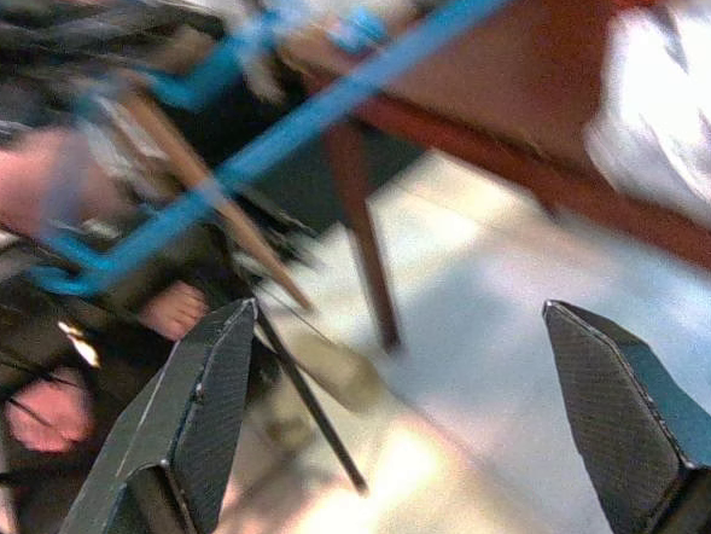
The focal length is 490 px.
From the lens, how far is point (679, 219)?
0.319m

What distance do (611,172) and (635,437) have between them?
32.0cm

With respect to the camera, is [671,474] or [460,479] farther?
[460,479]

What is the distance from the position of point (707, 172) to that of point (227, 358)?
320mm

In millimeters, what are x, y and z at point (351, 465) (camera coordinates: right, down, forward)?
(-8, 377, 937)

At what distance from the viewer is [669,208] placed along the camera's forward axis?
0.322 metres

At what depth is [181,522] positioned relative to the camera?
0.074 m

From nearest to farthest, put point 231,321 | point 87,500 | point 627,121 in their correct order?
point 87,500
point 231,321
point 627,121

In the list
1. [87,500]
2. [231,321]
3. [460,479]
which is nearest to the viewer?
[87,500]

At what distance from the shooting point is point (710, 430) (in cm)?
7.2

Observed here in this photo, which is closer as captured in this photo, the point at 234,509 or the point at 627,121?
the point at 627,121

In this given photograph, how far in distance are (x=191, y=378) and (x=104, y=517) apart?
0.024 meters

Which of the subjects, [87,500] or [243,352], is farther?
[243,352]

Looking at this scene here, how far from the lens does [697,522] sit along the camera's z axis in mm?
68

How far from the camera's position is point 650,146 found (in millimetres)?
316

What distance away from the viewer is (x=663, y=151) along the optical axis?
0.310m

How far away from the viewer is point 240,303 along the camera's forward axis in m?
0.109

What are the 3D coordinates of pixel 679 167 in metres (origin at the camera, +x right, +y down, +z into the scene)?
(0.205, -0.063, 0.304)

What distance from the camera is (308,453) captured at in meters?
1.039

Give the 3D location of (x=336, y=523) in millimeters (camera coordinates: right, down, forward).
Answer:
(-37, 473, 912)

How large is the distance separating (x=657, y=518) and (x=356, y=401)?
3.379ft

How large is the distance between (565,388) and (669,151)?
0.274 m
